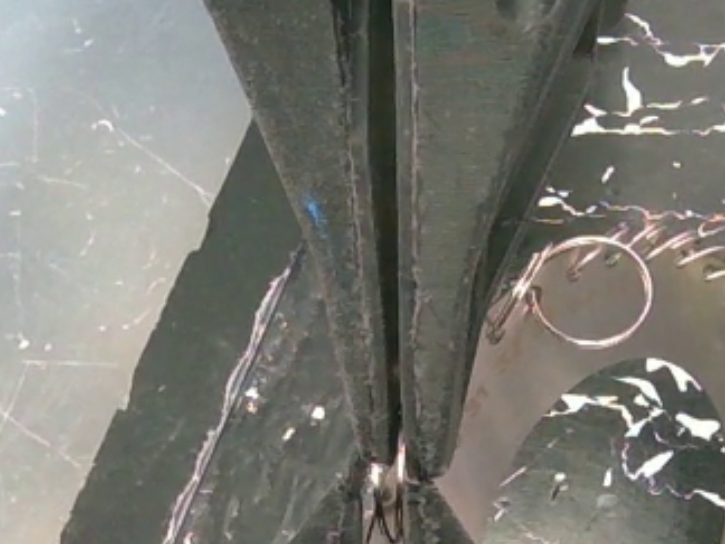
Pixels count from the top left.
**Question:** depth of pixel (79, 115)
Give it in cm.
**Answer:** 49.6

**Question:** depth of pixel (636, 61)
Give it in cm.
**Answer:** 37.5

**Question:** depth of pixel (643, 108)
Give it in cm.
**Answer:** 36.3

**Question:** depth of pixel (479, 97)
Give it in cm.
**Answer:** 10.6

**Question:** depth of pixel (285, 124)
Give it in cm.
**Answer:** 11.4

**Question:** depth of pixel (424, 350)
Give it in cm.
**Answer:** 12.5

